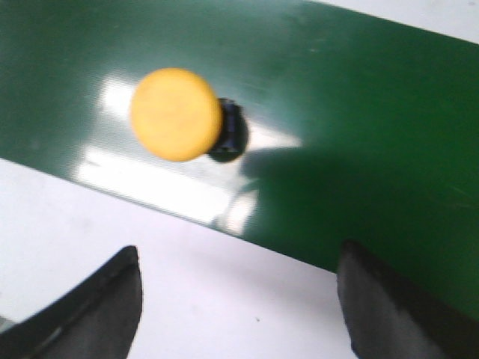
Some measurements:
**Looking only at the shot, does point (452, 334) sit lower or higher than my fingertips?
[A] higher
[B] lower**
[B] lower

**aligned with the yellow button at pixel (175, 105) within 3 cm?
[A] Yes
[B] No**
[B] No

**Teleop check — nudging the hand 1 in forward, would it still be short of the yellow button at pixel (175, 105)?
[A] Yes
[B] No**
[A] Yes

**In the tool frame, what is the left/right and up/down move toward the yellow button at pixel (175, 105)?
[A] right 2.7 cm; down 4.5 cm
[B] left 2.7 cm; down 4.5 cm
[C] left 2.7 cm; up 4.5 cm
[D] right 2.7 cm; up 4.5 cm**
[C] left 2.7 cm; up 4.5 cm

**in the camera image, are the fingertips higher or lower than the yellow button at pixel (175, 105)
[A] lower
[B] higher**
[A] lower

